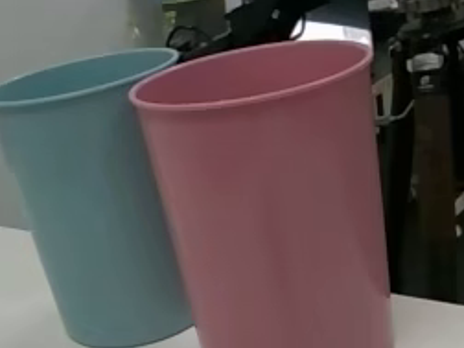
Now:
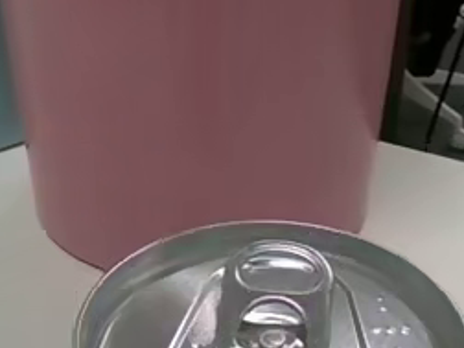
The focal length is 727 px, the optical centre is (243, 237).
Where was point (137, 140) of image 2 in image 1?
[254, 334]
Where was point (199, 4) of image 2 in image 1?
[273, 273]
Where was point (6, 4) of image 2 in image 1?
[184, 273]
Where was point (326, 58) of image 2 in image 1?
[340, 283]
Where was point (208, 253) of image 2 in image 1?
out of view
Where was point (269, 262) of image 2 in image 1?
out of view
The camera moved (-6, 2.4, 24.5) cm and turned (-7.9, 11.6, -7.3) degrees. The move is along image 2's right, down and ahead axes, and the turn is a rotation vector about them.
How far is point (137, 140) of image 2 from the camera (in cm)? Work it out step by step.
Match in image 1: (254, 334)
Lens distortion: small
Corrected for the turn = (254, 334) rotated by (7.9, -11.6, 7.3) degrees = (100, 225)
Parallax in y = 225 - 140 = 85 px
Pixels from centre = 225 - 237 = -12 px
Depth = (focal length · move down - pixels from centre · move ahead) / parallax = (727 · 2.4 - (-12) · 24.5) / 85 = (1744.8 - (-294)) / 85 = 2038.8 / 85 = 24.0 cm
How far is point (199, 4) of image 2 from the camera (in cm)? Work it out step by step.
Match in image 1: (273, 273)
Lens distortion: small
Corrected for the turn = (273, 273) rotated by (7.9, -11.6, 7.3) degrees = (126, 166)
Parallax in y = 166 - 4 = 162 px
Pixels from centre = 166 - 237 = -71 px
Depth = (focal length · move down - pixels from centre · move ahead) / parallax = (727 · 2.4 - (-71) · 24.5) / 162 = (1744.8 - (-1739.5)) / 162 = 3484.3 / 162 = 21.5 cm
